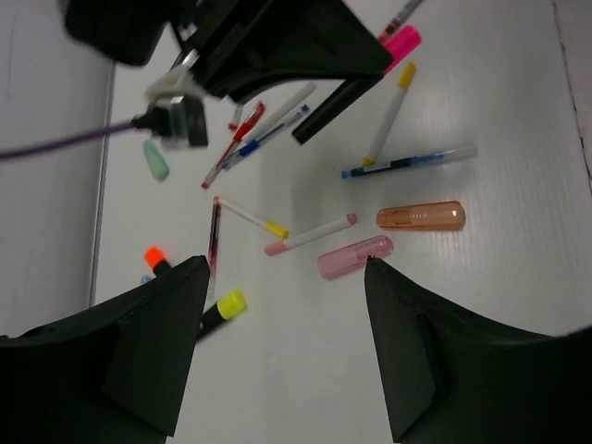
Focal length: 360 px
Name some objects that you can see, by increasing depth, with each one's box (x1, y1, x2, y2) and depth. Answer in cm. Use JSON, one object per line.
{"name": "orange transparent highlighter", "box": [376, 201, 466, 230], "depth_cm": 34.8}
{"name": "blue pen", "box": [341, 146, 477, 179], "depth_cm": 35.9}
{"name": "pink transparent highlighter", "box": [318, 236, 393, 280], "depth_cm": 39.7}
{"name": "yellow white marker", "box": [363, 62, 416, 166], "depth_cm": 39.8}
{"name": "white marker", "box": [265, 214, 357, 256], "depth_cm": 40.3}
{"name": "yellow white marker", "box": [217, 197, 290, 240], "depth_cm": 45.0}
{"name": "white marker", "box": [244, 82, 316, 143], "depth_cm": 49.3}
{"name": "red pen", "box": [201, 102, 265, 190], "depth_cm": 50.0}
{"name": "red pen", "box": [208, 196, 221, 299], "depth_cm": 50.1}
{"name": "blue pen", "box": [223, 105, 310, 170], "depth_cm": 50.5}
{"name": "black orange highlighter", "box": [144, 246, 172, 277], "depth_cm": 54.7}

